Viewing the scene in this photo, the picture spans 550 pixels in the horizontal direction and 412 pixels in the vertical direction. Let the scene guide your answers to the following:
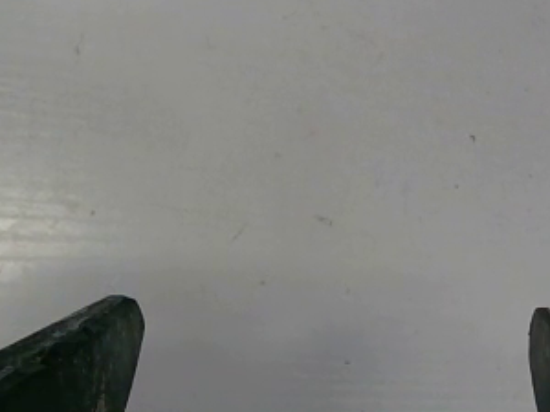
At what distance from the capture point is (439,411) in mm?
284

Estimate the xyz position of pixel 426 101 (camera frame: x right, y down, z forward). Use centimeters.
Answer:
(6.3, -4.3, 29.6)

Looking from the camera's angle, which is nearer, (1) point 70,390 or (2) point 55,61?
(1) point 70,390

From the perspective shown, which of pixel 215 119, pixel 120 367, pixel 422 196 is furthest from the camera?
pixel 422 196

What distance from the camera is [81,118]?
254 mm

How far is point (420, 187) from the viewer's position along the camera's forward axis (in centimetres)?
29.1

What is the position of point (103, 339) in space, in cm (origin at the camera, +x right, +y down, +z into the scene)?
(-3.1, 2.4, 13.4)

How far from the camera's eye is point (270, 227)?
270mm

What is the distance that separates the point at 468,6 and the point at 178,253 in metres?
0.163

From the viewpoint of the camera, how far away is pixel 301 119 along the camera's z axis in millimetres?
279

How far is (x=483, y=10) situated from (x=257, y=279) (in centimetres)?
15.5

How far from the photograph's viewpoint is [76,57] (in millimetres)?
256

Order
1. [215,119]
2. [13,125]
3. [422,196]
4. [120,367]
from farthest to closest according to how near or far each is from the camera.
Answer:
[422,196] → [215,119] → [13,125] → [120,367]

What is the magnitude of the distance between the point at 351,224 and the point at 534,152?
0.095m

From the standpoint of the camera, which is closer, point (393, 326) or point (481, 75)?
point (393, 326)

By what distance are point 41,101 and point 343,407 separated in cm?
15.3

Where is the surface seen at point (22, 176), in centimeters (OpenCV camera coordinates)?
(-8.2, -0.9, 24.7)

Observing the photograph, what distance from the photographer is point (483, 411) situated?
0.950ft

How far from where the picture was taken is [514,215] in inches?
11.98

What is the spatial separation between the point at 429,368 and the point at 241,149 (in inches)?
4.54

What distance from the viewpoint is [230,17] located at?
27.4cm

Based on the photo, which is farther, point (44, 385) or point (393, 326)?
point (393, 326)

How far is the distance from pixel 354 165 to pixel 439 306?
67 millimetres
